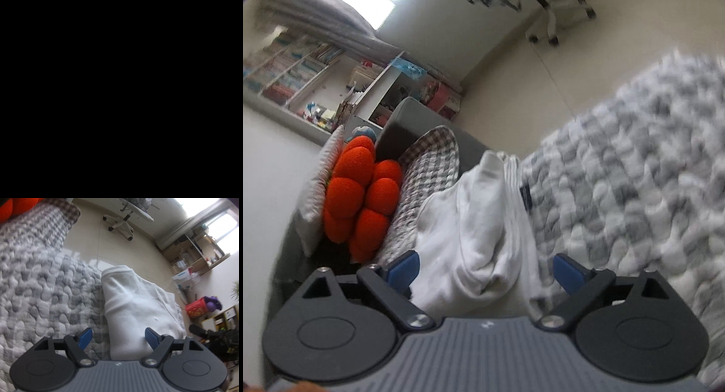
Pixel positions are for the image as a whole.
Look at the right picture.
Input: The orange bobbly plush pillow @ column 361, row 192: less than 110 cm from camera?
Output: Yes.
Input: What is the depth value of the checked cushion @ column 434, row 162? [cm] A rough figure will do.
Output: The camera's distance to the checked cushion @ column 434, row 162 comes out to 68 cm.
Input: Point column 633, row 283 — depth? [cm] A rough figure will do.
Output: The camera sees point column 633, row 283 at a depth of 7 cm.
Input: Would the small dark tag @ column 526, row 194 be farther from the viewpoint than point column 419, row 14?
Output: No.
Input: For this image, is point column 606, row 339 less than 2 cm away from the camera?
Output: No.
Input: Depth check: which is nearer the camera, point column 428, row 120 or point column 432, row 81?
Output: Weighing point column 428, row 120 against point column 432, row 81 for camera distance, the nearer is point column 428, row 120.
